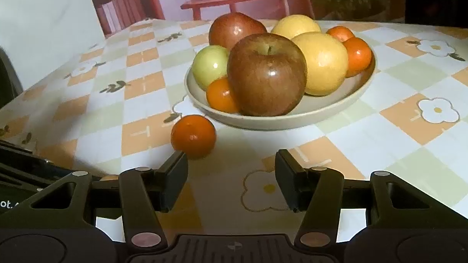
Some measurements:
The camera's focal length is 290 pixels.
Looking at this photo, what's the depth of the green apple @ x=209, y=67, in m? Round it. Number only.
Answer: 0.28
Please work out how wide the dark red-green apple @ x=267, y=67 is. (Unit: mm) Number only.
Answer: 60
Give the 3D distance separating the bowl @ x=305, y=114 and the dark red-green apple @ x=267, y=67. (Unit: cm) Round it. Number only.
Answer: 5
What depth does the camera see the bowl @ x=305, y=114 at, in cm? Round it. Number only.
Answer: 21
